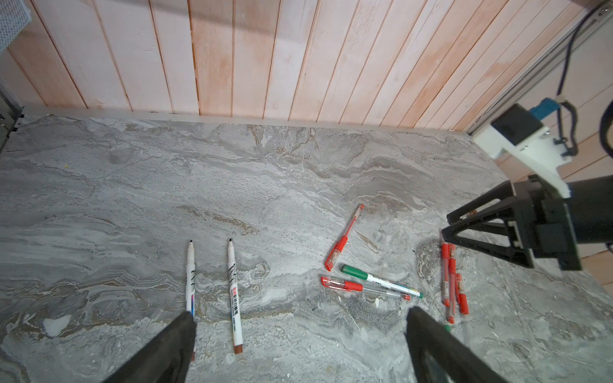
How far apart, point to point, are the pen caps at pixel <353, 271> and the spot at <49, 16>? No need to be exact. Around 55 cm.
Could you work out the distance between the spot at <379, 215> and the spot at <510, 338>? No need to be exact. Straight line: 28 cm.
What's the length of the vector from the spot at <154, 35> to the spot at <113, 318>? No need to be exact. Roughly 38 cm in a straight line.
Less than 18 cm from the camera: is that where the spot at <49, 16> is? no
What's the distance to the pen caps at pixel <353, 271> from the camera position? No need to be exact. The camera is 34 cm from the pen caps at pixel <353, 271>.
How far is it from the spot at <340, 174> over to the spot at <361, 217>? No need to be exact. 10 cm or so.
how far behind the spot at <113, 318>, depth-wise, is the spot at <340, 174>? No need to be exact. Around 22 cm, I think.
